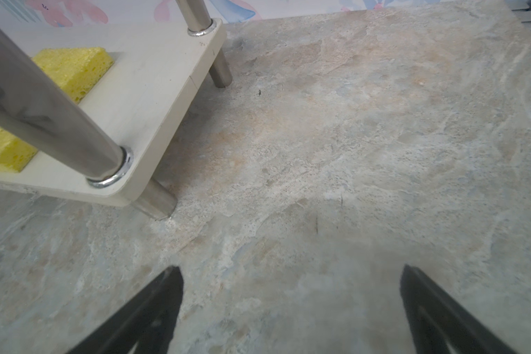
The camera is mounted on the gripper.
For a straight-on approach to the tan-yellow sponge at (x=76, y=67), shift the end effector 18.6 centimetres left and 5.4 centimetres up.
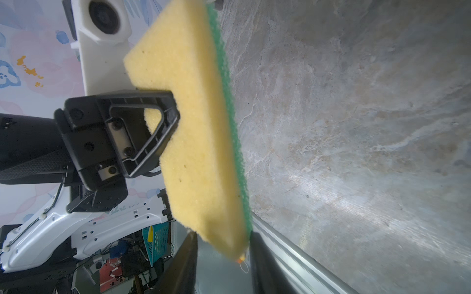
For a straight-on approach to the sponge at (x=175, y=60), shift the end effector 2.2 centimetres left and 8.7 centimetres up.
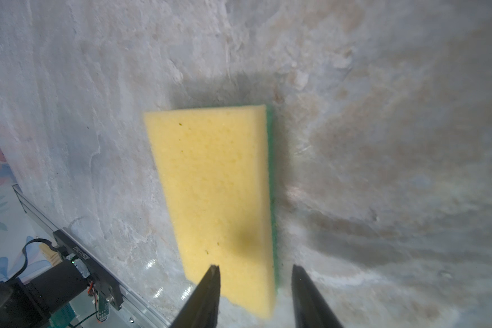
For a straight-on approach to the sponge at (x=209, y=144), shift the end effector 2.0 centimetres left and 5.8 centimetres up.
